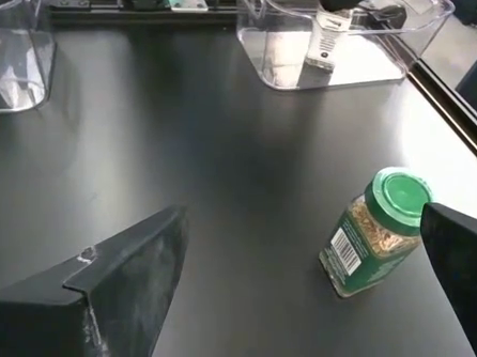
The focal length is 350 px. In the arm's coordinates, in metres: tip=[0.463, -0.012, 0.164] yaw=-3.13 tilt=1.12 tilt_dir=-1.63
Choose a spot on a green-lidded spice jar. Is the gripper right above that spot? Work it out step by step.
Green-lidded spice jar: at (374, 234)
Spot straight below the gripper: below the image
Gap right in the image ~ 0.062 m
Gap up in the image ~ 0.053 m
Image right, in the arm's axes = (cos(yaw), sin(yaw)) = (cos(-3.13), sin(-3.13)) = (-1.000, -0.012)
Image up, in the arm's axes = (-sin(yaw), cos(yaw)) = (0.012, -1.000)
Move = gap right * image right + gap up * image up = 0.062 * (-1.000, -0.012) + 0.053 * (0.012, -1.000) = (-0.061, -0.054) m
Target = tip + move = (0.463, -0.012) + (-0.061, -0.054) = (0.402, -0.066) m
Length of the move = sqrt((-0.061)**2 + (-0.054)**2) = 0.081 m
Lined up (within 0.02 m)? 0.081 >= 0.02, so no
